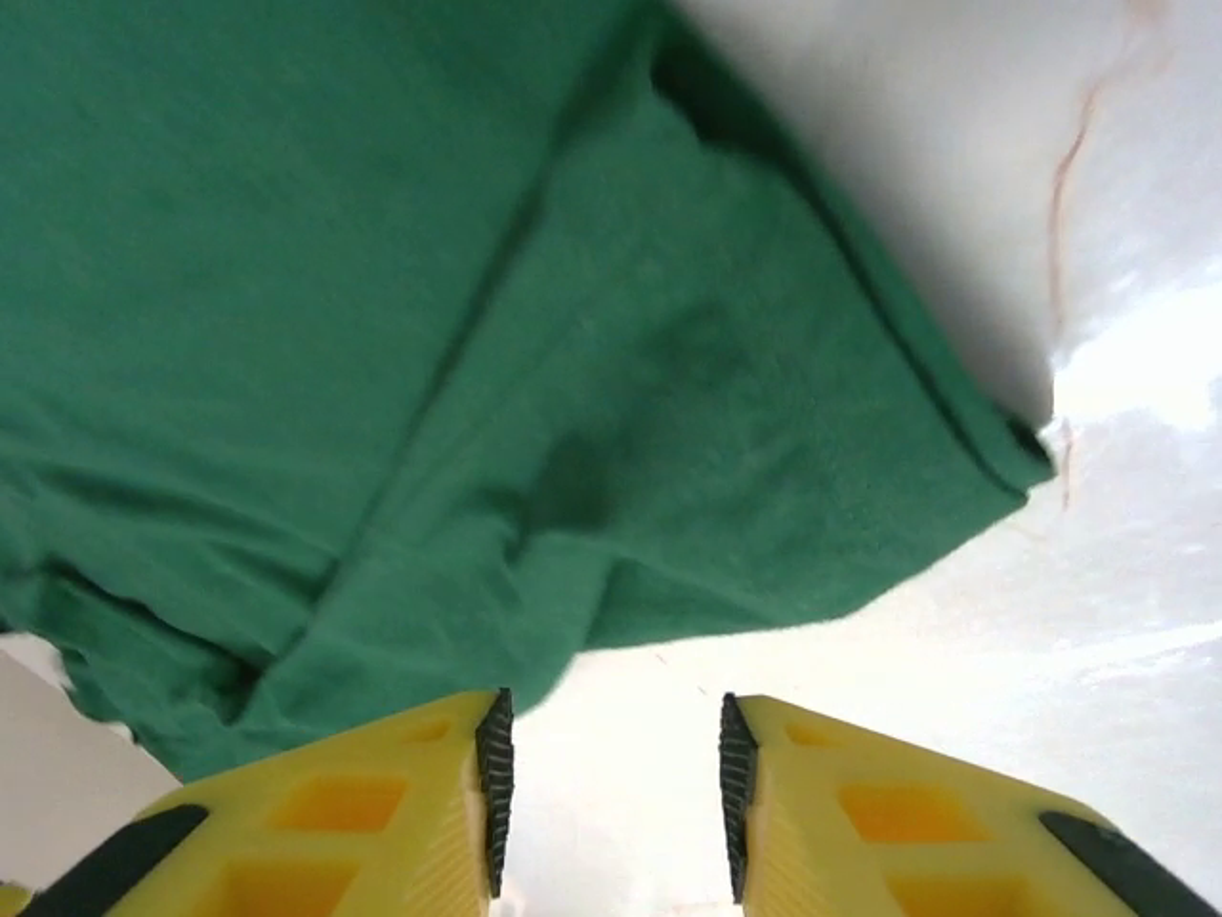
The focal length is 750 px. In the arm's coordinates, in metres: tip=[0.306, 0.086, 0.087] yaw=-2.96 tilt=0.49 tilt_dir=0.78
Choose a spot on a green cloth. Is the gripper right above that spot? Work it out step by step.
Green cloth: at (451, 352)
Going straight down, the gripper lands at: (775, 396)
Gap right in the picture: about -0.075 m
Gap up in the picture: about -0.012 m, after correcting for the viewing angle (in raw pixels, the point is above the landing spot)
Picture right, in the arm's axes = (cos(yaw), sin(yaw)) = (cos(-2.96), sin(-2.96)) = (-0.984, -0.181)
Picture up, in the arm's axes = (-sin(yaw), cos(yaw)) = (0.181, -0.984)
Move = gap right * picture right + gap up * picture up = -0.075 * (-0.984, -0.181) + (-0.012) * (0.181, -0.984) = (0.072, 0.025) m
Goal = tip + move = (0.306, 0.086) + (0.072, 0.025) = (0.378, 0.111) m
Distance to move = sqrt(0.072^2 + 0.025^2) = 0.076 m
Lined up (within 0.02 m)? 0.076 >= 0.02, so no
